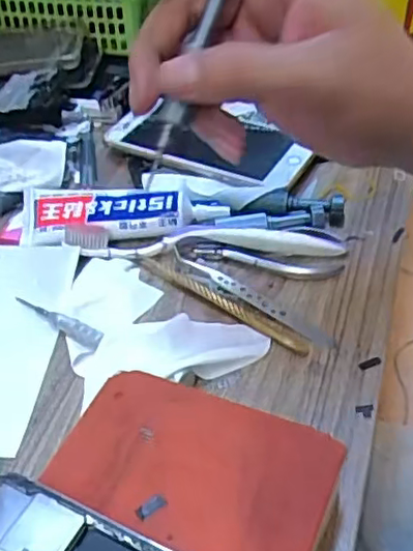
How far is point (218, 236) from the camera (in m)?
0.423
